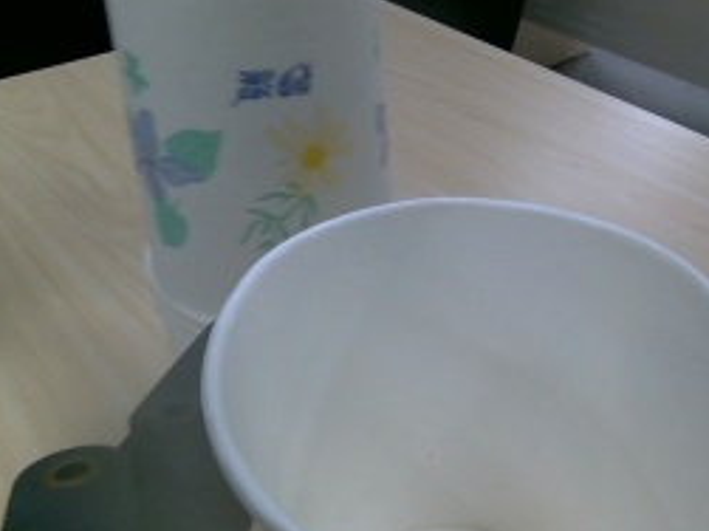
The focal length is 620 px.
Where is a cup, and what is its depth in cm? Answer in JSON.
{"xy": [244, 46], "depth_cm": 11.2}
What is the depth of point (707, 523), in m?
0.071
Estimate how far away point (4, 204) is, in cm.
34.8
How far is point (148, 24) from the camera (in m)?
0.113
